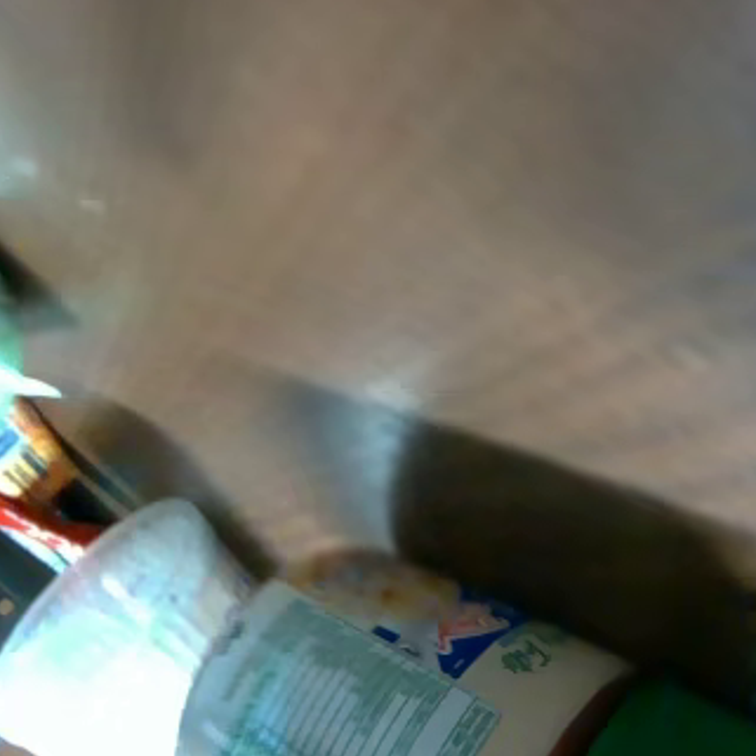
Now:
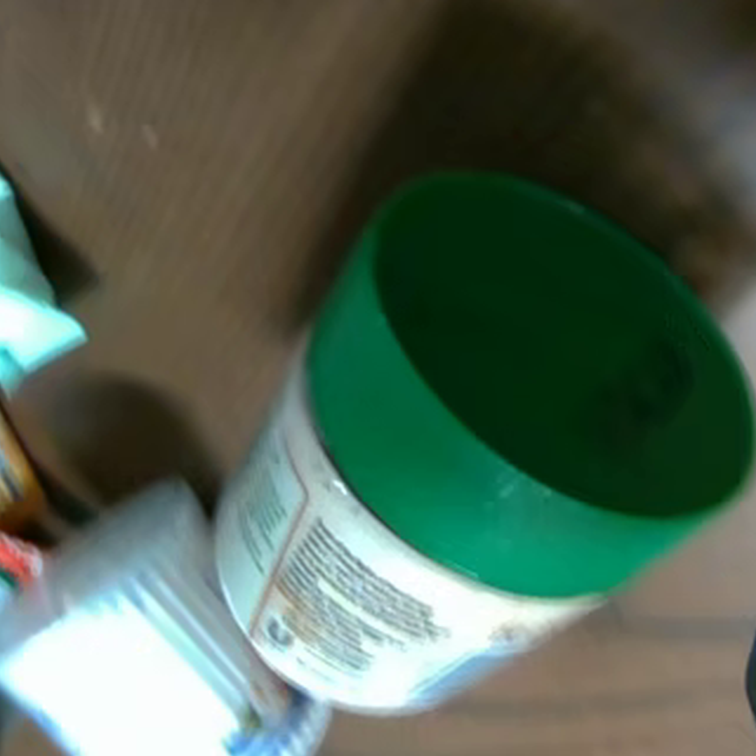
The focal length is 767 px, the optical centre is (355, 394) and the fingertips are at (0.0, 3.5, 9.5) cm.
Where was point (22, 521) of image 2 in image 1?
[52, 495]
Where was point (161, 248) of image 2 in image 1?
[127, 304]
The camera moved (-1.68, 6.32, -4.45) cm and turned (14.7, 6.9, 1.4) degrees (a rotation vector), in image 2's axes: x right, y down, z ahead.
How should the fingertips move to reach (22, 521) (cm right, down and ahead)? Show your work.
Same point in image 1: (52, 495)
Lens distortion: small
With the camera's turn undone = (52, 495) rotated by (-14.7, -6.9, -1.4) degrees = (-84, 730)
Parallax in y = 730 - 521 = 209 px
Pixels from centre = 730 - 394 = 336 px
Depth = (focal length * move down - pixels from centre * move ahead) / parallax = (767 * 6.32 - 336 * (-4.45)) / 209 = (4847.44 - (-1495.2)) / 209 = 6342.64 / 209 = 30.3 cm
Right of the camera = (x - centre x) * depth / focal length = (22 - 355) * 30.3 / 767 = -13.2 cm
Down from the camera = (y - centre y) * depth / focal length = (521 - 394) * 30.3 / 767 = 5.0 cm
From the fingertips = (right, down, depth) - fingertips = (-13.2, 5.0, 30.3) - (0.0, 3.5, 9.5) = (-13.2, 1.5, 20.8) cm
Would closing now pinch that exact spot? no
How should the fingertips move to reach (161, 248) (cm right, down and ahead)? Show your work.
Same point in image 1: (127, 304)
Lens distortion: small
With the camera's turn undone = (127, 304) rotated by (-14.7, -6.9, -1.4) degrees = (21, 510)
Parallax in y = 510 - 248 = 262 px
Pixels from centre = 510 - 394 = 116 px
Depth = (focal length * move down - pixels from centre * move ahead) / parallax = (767 * 6.32 - 116 * (-4.45)) / 262 = (4847.44 - (-516.2)) / 262 = 5363.64 / 262 = 20.5 cm
Right of the camera = (x - centre x) * depth / focal length = (161 - 355) * 20.5 / 767 = -5.2 cm
Down from the camera = (y - centre y) * depth / focal length = (248 - 394) * 20.5 / 767 = -3.9 cm
From the fingertips = (right, down, depth) - fingertips = (-5.2, -3.9, 20.5) - (0.0, 3.5, 9.5) = (-5.2, -7.4, 11.0) cm
Would closing now pinch that exact spot? no
